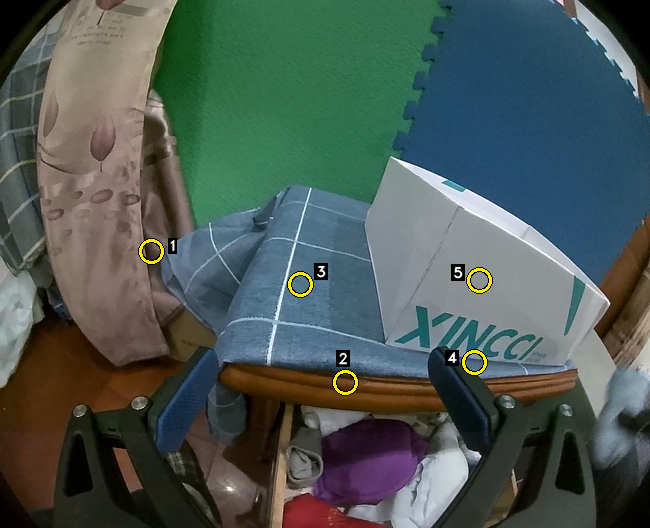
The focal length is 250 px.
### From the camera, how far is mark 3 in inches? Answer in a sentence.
The depth is 8.3 in.

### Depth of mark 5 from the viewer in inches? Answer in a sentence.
I'd estimate 5.5 in.

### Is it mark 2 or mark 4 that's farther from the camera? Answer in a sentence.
My answer is mark 4.

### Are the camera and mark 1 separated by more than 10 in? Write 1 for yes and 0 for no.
1

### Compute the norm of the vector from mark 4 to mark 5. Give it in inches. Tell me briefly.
About 3.5 in apart.

